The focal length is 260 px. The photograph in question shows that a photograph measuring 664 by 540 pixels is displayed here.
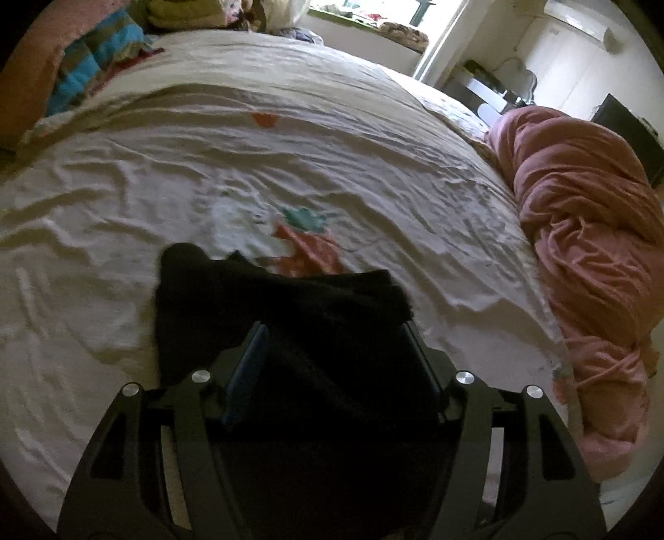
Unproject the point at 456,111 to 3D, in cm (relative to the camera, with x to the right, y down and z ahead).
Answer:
(65.8, -81.3, 105.7)

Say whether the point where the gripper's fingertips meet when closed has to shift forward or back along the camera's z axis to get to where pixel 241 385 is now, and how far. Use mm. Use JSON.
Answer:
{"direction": "back", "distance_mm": 50}

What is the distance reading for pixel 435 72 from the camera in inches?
75.84

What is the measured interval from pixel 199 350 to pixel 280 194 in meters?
0.210

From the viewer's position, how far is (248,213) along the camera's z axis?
273mm

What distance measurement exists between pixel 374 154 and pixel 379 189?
0.303 feet

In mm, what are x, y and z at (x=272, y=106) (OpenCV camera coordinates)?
(-111, -294, 399)

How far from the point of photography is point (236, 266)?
0.194 m

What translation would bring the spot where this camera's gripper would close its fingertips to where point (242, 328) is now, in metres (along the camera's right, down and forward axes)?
(-0.064, 0.011, 0.042)

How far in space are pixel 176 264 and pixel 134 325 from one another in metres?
0.071

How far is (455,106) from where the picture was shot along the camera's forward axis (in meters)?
1.173

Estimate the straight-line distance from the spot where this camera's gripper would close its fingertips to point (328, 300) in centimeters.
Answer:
7.1

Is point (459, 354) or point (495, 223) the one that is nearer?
point (459, 354)

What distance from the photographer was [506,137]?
1.976ft

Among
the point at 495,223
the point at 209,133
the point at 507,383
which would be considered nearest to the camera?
the point at 507,383

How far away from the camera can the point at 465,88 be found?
79.03 inches

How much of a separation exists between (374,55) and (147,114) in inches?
101.81

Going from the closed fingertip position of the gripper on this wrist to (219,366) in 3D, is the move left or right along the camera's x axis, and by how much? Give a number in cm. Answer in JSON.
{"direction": "left", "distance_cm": 4.1}

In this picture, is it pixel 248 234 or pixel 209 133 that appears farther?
pixel 209 133

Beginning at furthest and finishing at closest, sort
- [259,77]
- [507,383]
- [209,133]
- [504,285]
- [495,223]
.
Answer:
1. [259,77]
2. [495,223]
3. [504,285]
4. [209,133]
5. [507,383]

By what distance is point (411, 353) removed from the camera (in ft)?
0.314

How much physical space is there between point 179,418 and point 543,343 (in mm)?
495

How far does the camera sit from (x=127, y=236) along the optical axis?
0.653 ft

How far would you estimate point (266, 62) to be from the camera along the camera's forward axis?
1.999 feet

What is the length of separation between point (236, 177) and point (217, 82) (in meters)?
0.369

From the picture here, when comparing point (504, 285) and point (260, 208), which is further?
point (504, 285)

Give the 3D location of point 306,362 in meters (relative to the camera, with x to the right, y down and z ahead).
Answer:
(-0.018, 0.070, 0.176)
